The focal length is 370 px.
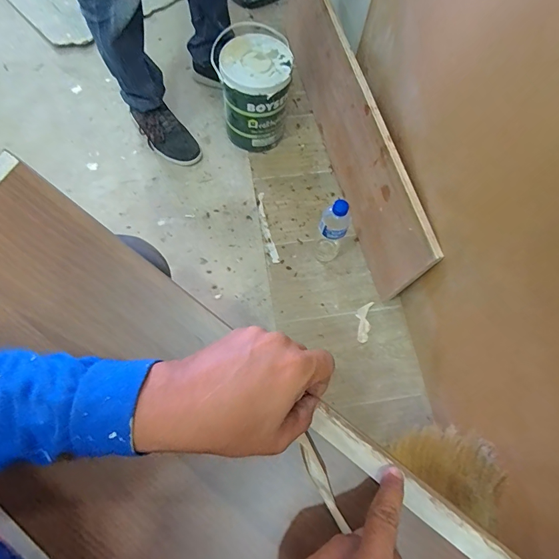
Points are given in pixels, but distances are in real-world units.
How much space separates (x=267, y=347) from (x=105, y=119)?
3.465ft

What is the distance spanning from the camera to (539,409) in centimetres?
50.5

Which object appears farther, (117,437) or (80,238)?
(80,238)

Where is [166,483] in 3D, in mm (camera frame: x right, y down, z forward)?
(-98, 177, 323)

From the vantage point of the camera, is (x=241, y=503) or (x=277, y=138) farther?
(x=277, y=138)

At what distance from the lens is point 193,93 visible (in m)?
1.081

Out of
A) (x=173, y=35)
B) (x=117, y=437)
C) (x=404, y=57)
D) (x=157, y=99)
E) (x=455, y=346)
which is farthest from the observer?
(x=173, y=35)

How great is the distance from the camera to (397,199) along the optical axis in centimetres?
75.8

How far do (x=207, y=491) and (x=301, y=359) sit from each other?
16.1 cm

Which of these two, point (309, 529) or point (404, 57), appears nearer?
point (309, 529)

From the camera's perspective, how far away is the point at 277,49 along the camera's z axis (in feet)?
2.841

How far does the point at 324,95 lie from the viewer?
0.978 metres

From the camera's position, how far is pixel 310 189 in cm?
100.0

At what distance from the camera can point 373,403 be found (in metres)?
0.795

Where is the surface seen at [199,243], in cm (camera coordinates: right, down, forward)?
(-19.7, -8.7, 91.2)

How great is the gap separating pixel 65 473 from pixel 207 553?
0.457ft

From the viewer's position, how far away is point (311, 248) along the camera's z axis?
0.929m

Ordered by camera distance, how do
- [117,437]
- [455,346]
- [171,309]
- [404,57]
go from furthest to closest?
[404,57] > [455,346] > [171,309] > [117,437]

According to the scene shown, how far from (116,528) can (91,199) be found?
0.849 meters

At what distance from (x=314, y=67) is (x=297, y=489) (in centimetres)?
103.1

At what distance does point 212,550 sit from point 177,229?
73.9 cm

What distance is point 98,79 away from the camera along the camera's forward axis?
1110mm

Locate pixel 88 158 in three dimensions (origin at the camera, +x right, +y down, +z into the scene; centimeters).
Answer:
(-50.9, -32.3, 99.1)
